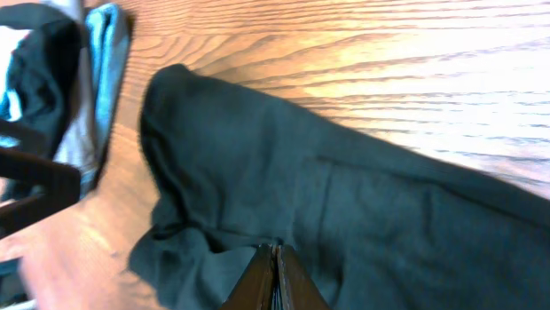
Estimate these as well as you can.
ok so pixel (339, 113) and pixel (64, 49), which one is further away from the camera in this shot pixel (64, 49)
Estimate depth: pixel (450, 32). 0.153 m
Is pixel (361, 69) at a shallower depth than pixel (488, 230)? nope
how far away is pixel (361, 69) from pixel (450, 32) 0.051 m
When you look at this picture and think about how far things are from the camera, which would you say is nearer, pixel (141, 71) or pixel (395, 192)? pixel (395, 192)
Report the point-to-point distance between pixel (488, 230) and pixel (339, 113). 0.103 m
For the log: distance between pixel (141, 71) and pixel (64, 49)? 0.100 m
